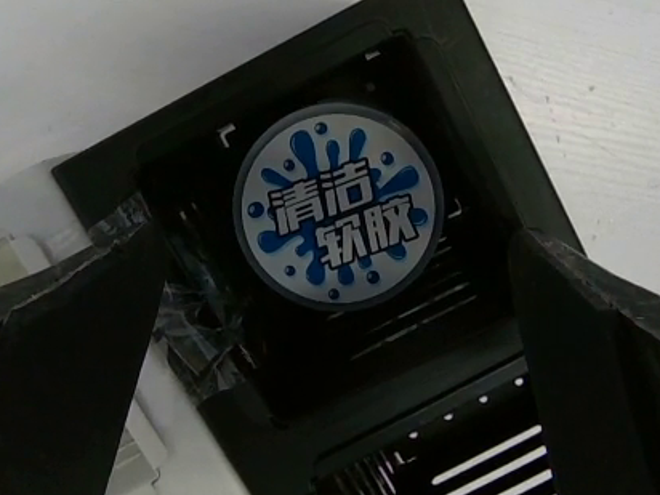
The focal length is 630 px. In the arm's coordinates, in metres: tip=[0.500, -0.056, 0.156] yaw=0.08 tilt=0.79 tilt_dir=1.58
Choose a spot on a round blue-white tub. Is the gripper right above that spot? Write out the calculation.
Round blue-white tub: pixel (337, 202)
Where the gripper would land: (331, 212)
Offset right in the picture ≈ 0.002 m
Offset up in the picture ≈ 0.003 m
Picture right, in the arm's axes = (cos(yaw), sin(yaw)) = (cos(0.08), sin(0.08)) = (0.997, 0.080)
Picture up, in the arm's axes = (-sin(yaw), cos(yaw)) = (-0.080, 0.997)
Move = offset right · picture right + offset up · picture up = 0.002 · (0.997, 0.080) + 0.003 · (-0.080, 0.997) = (0.002, 0.003) m
New position = tip + move = (0.500, -0.056) + (0.002, 0.003) = (0.502, -0.053) m
Distance to move = √(0.002² + 0.003²) = 0.004 m
Lined up (within 0.02 m)? 0.004 < 0.02, so yes
